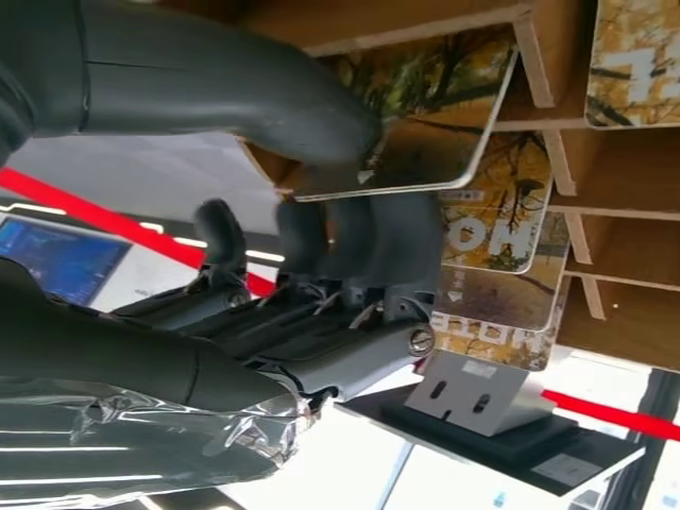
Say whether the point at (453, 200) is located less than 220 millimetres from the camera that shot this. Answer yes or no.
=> yes
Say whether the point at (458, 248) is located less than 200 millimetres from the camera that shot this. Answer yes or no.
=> yes
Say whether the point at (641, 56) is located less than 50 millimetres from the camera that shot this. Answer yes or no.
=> no
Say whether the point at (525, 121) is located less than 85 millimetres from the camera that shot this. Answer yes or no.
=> no
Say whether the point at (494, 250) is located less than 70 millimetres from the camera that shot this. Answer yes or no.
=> no
